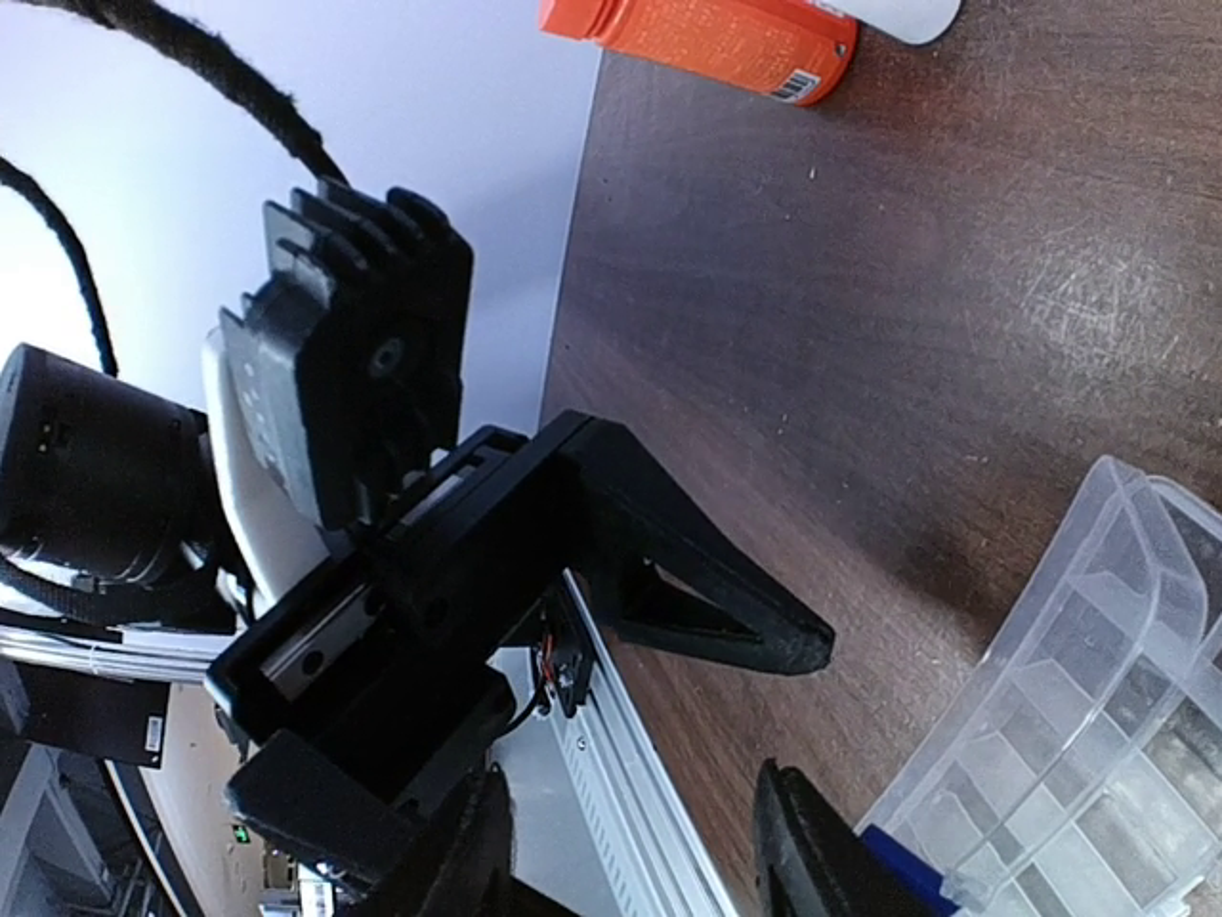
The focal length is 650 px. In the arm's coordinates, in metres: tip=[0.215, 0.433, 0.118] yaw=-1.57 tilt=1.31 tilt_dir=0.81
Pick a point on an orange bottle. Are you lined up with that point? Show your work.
Orange bottle: at (783, 48)
Going straight down, the gripper lands at: (1031, 721)
Gap right in the image ≈ -0.011 m
Gap up in the image ≈ 0.214 m
Image right, in the arm's axes = (cos(yaw), sin(yaw)) = (cos(-1.57), sin(-1.57)) = (0.001, -1.000)
Image up, in the arm's axes = (-sin(yaw), cos(yaw)) = (1.000, 0.001)
Move = gap right × image right + gap up × image up = -0.011 × (0.001, -1.000) + 0.214 × (1.000, 0.001) = (0.214, 0.011) m
New position = tip + move = (0.215, 0.433) + (0.214, 0.011) = (0.429, 0.444) m
Length of the move = √(0.214² + 0.011²) = 0.214 m
Lined up (within 0.02 m)? 0.214 ≥ 0.02, so no
